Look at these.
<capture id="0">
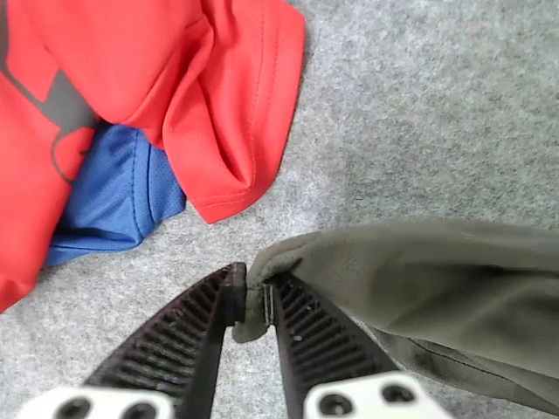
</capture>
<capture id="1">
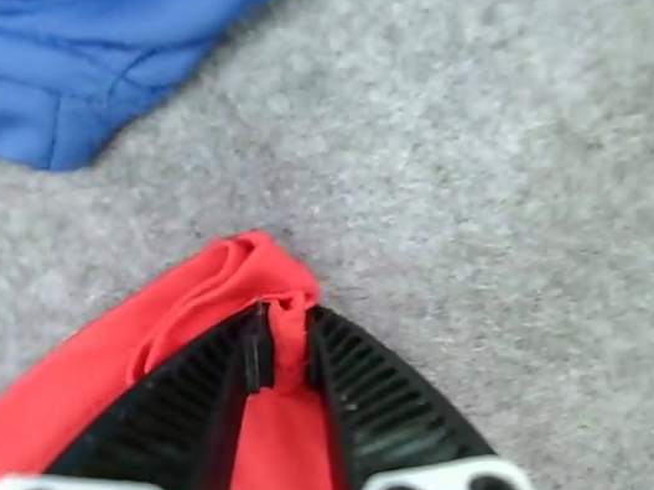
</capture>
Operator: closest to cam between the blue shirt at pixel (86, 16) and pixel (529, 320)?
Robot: the blue shirt at pixel (86, 16)
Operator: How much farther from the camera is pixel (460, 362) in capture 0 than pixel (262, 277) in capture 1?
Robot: 6.2 centimeters
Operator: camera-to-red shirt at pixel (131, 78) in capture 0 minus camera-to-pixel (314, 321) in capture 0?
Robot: 4.4 centimeters
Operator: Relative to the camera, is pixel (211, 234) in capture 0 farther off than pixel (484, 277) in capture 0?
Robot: yes
